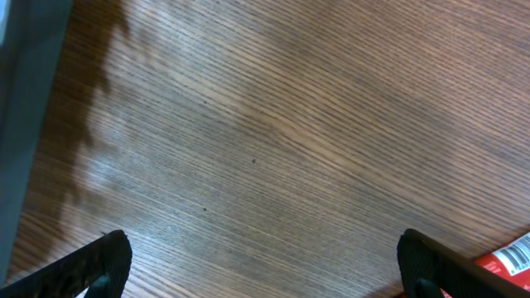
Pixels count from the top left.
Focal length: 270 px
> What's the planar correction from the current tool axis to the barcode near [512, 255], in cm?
Shift 14.6 centimeters to the right and 5.3 centimeters down.
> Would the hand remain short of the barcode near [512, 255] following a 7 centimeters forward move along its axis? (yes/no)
no
